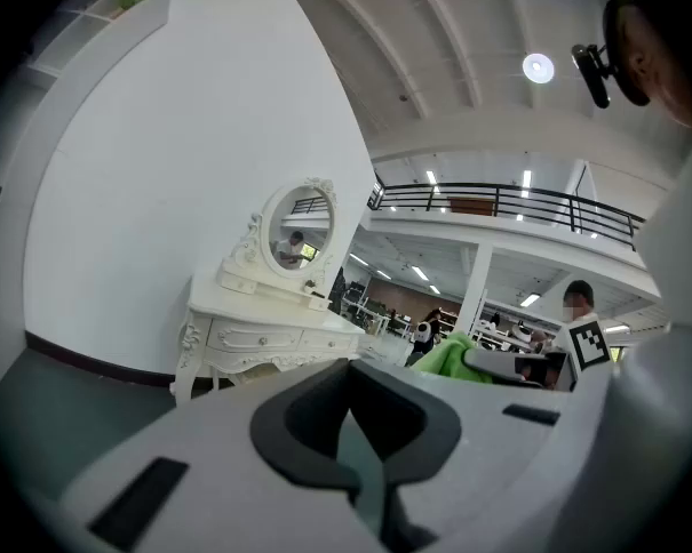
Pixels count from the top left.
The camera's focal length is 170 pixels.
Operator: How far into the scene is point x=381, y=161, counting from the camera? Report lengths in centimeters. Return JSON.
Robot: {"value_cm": 478.6}
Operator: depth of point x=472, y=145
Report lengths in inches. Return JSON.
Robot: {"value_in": 122.1}
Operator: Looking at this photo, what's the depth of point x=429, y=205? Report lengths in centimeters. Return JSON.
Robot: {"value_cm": 347.8}
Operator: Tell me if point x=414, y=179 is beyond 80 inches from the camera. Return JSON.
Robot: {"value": true}
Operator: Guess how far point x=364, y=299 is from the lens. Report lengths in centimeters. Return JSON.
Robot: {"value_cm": 630.7}
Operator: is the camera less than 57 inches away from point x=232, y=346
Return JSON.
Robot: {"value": true}
